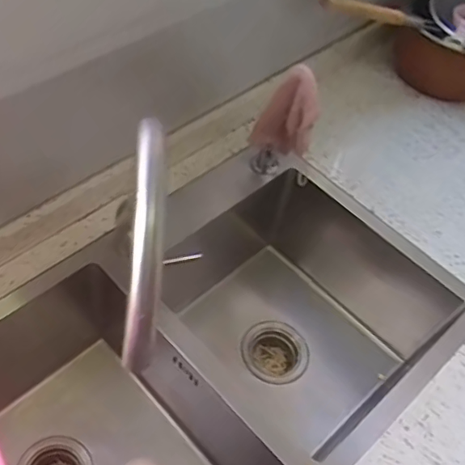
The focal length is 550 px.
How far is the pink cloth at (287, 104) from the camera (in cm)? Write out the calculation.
Endpoints: (304, 64), (276, 150)
Actual size ~ 11.4 cm
Apparent size = sqrt((304 - 276)**2 + (150 - 64)**2) = 90 px
Depth = focal length * actual size / apparent size = 550 * 11.4 / 90 = 69.7 cm
